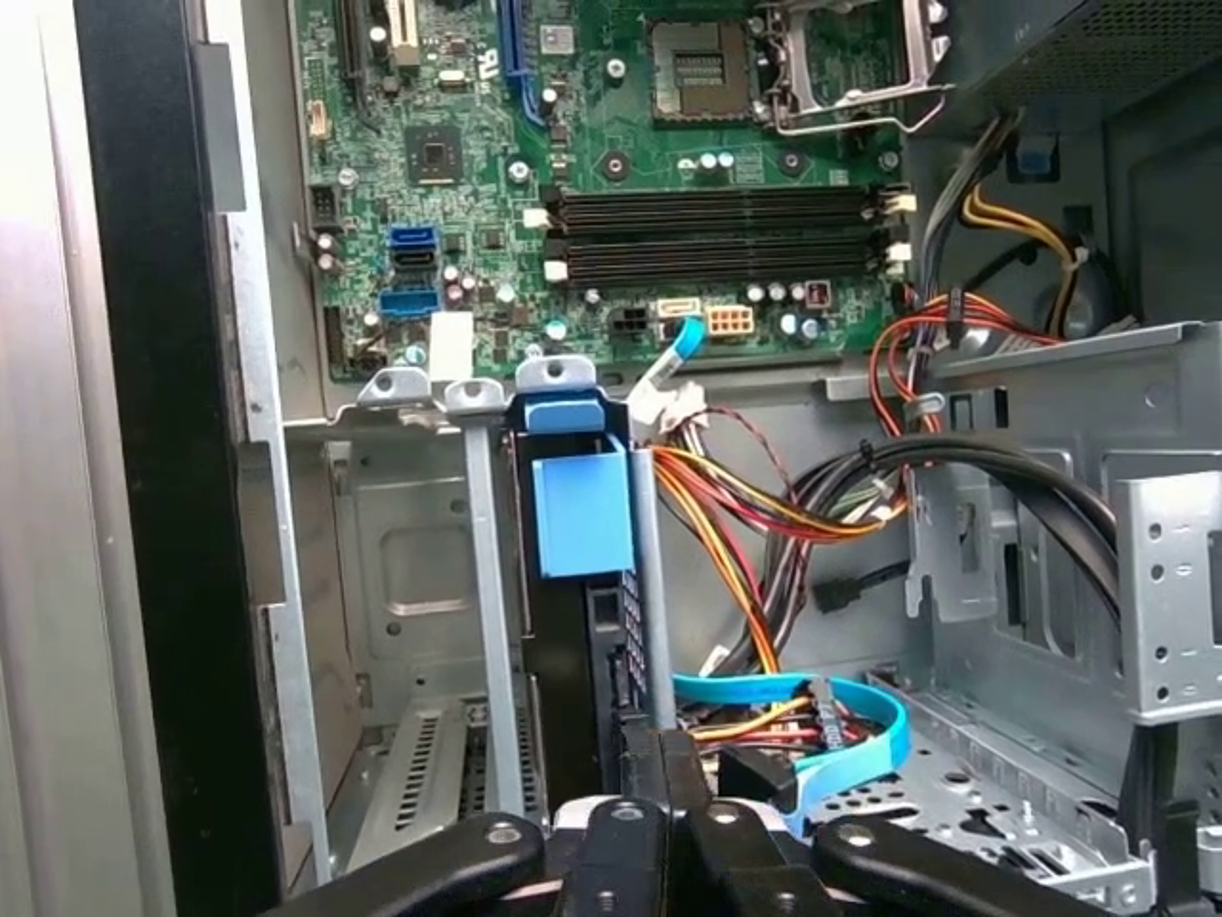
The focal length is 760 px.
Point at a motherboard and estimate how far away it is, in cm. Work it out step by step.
Location: (548, 176)
Opposite edges: (308, 191), (896, 191)
Size in the image = 896 − 308 = 588 px
Real size ≈ 23.2 cm
Depth = focal length × real size / size in the image = 760 × 23.2 / 588 = 30.0 cm
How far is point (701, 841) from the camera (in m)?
0.107
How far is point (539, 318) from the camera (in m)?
0.300
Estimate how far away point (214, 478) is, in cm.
13.9
